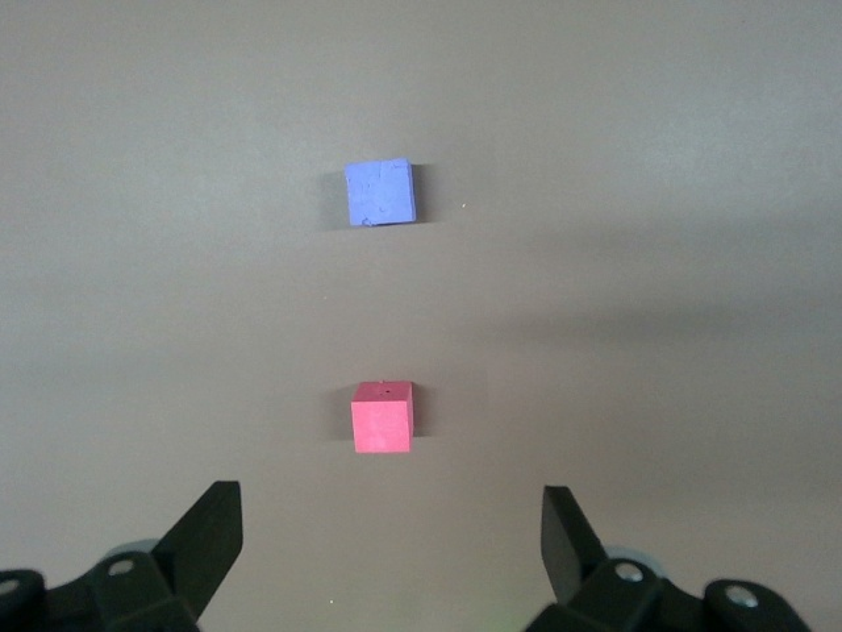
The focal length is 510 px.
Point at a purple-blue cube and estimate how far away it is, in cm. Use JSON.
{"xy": [382, 198], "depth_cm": 49.0}
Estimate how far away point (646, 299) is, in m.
0.559
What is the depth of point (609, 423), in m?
0.593
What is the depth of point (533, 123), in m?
0.524
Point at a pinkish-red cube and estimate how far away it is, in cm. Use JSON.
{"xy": [382, 404], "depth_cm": 54.0}
